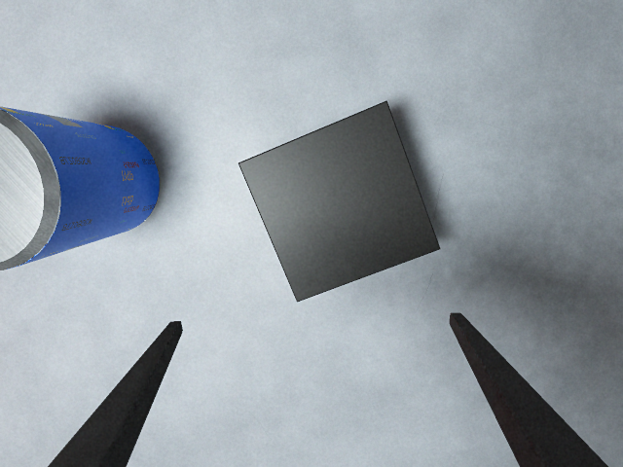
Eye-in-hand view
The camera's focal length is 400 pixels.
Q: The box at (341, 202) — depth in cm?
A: 22.6 centimetres
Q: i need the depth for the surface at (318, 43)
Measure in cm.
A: 25.6 centimetres
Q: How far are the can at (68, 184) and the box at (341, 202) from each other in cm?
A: 13.5 centimetres
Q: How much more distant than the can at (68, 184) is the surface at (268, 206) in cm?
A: 5.0 centimetres
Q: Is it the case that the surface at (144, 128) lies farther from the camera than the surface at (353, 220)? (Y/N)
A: Y
